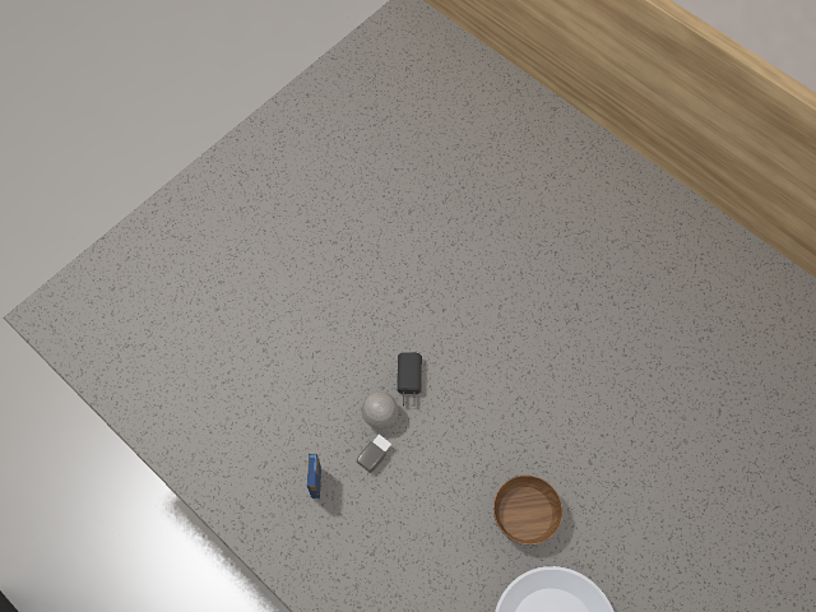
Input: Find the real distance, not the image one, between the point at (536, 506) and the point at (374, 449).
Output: 19.4 cm
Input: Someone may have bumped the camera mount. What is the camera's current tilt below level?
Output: 66°
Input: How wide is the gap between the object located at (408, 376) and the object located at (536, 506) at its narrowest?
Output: 13.8 cm
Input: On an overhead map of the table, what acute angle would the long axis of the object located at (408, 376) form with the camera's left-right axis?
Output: 89°
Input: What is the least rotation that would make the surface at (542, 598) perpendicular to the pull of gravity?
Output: 0°
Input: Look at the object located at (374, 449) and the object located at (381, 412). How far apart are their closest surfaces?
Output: 0.6 cm
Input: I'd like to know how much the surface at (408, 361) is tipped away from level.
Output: 2°
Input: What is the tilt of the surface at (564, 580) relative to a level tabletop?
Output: 41°
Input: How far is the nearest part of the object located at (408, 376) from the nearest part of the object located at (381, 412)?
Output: 0.8 cm
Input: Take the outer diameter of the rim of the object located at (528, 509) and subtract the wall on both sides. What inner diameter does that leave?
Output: 7.4 cm
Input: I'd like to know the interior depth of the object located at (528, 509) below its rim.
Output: 2.1 cm
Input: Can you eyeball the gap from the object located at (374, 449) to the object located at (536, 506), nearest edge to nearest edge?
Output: 13.2 cm
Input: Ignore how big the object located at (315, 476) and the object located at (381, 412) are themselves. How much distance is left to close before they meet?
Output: 7.0 cm
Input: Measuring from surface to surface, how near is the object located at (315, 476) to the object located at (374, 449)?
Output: 4.1 cm
